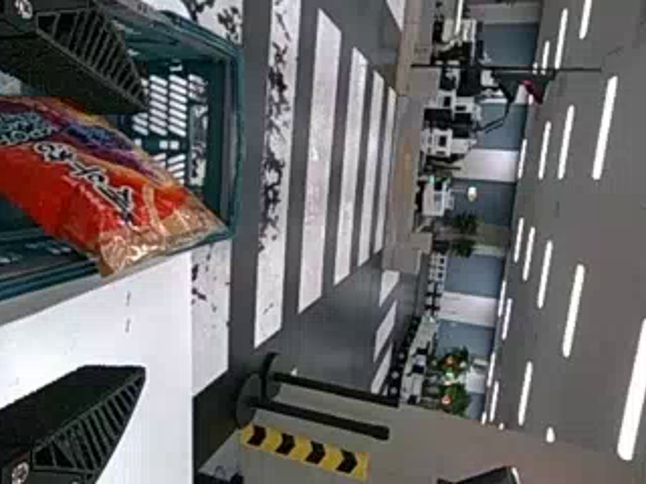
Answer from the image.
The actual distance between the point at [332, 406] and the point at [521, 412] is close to 6.3 m.
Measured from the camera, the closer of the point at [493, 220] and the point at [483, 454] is the point at [483, 454].
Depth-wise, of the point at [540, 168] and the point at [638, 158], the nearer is the point at [638, 158].
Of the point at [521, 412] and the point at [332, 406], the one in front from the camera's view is the point at [332, 406].
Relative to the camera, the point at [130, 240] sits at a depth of 0.3 m.
